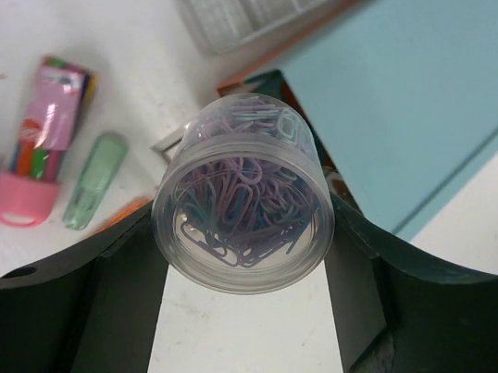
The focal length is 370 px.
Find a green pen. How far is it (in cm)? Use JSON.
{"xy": [108, 150], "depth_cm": 31.0}
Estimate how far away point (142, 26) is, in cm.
32.8
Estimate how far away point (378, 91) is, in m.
0.255
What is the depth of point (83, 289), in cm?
7.3
